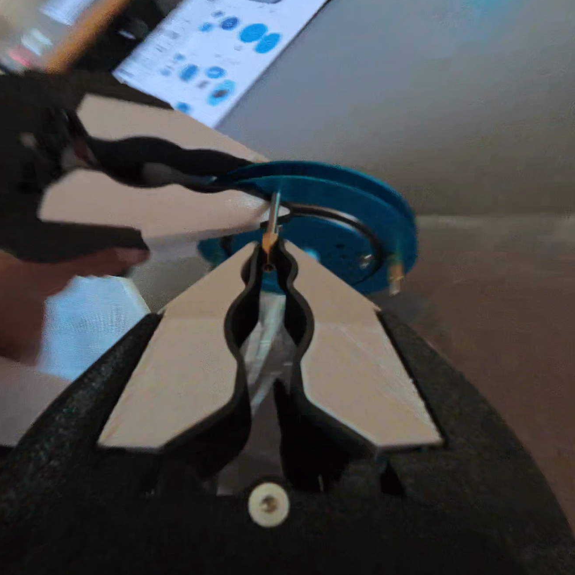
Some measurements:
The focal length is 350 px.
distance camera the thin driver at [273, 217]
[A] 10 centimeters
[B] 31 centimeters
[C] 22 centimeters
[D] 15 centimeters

D

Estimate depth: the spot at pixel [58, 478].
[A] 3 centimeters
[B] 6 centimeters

B

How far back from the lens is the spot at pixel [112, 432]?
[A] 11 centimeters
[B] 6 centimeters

B

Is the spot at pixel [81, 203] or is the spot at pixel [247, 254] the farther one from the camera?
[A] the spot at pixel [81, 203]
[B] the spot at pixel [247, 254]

A

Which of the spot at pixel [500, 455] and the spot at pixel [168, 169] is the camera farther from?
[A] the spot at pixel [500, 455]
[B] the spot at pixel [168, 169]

B

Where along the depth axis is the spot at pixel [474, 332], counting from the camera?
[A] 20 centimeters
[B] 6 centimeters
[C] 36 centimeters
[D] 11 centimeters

A

